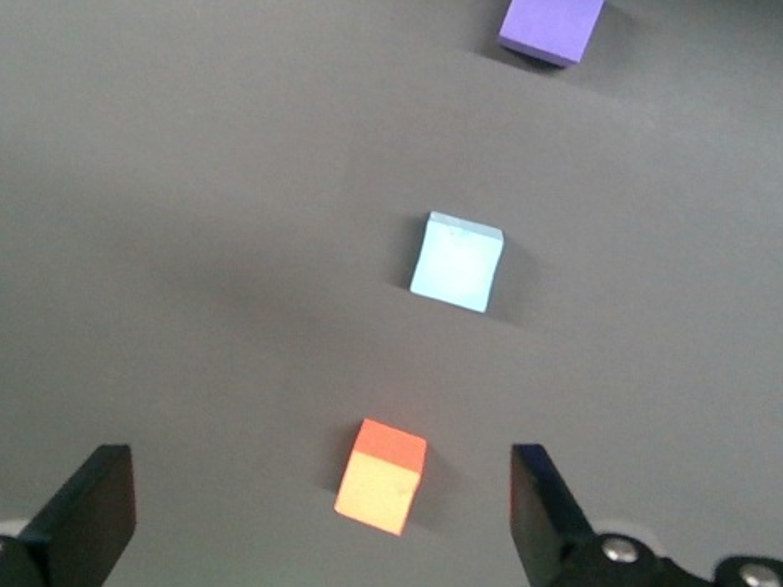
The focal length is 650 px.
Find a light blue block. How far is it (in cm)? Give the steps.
Pixel: (459, 250)
Edges: (421, 252), (495, 272)
Size in the image = √((495 − 421)² + (272 − 252)²) = 77 px
Real size ≈ 5.9 cm
Depth = focal length × real size ÷ size in the image = 650 × 5.9 ÷ 77 = 49.8 cm
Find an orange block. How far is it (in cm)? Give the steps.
Pixel: (383, 478)
Edges: (367, 523), (398, 429)
Size in the image = √((398 − 367)² + (523 − 429)²) = 99 px
Real size ≈ 8.5 cm
Depth = focal length × real size ÷ size in the image = 650 × 8.5 ÷ 99 = 55.8 cm
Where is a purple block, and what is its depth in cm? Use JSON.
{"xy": [556, 5], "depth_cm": 46.4}
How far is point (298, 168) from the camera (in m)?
0.578
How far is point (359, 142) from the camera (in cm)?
56.4
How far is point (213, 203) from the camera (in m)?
0.597
